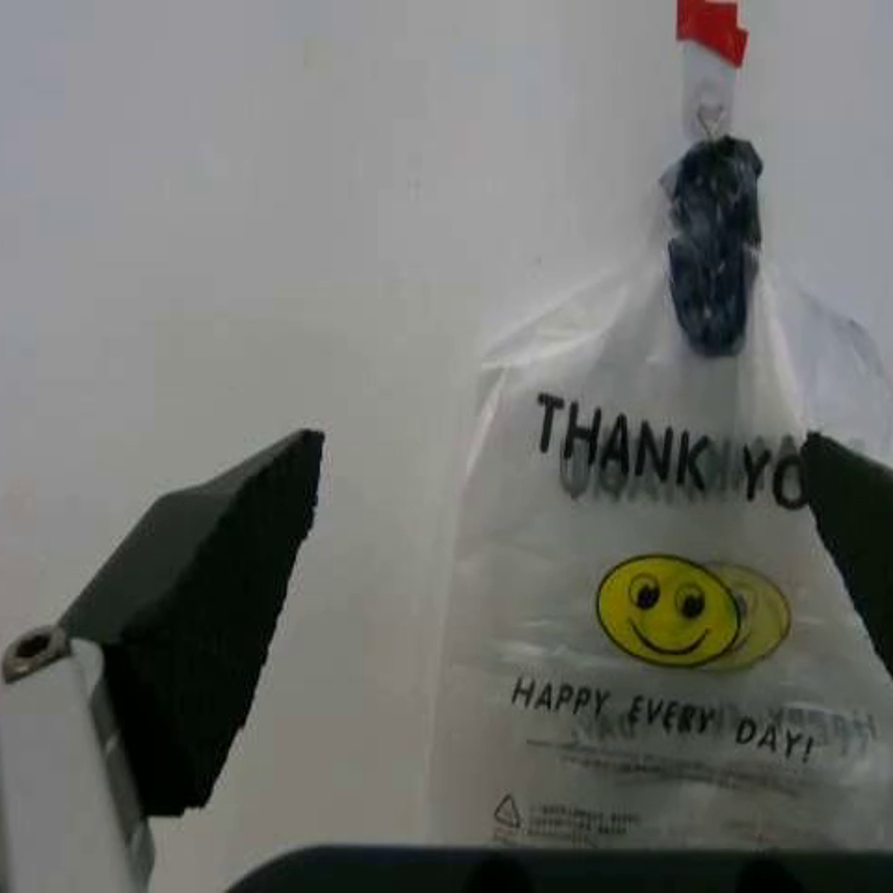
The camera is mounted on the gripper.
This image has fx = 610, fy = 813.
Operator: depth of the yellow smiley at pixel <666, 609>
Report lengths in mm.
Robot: 437 mm.
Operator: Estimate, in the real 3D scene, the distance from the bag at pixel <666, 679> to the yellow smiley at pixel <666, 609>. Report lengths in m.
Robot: 0.038 m.
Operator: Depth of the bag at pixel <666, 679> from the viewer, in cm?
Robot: 43.6 cm.
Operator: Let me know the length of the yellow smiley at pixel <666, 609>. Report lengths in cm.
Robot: 10.5 cm.
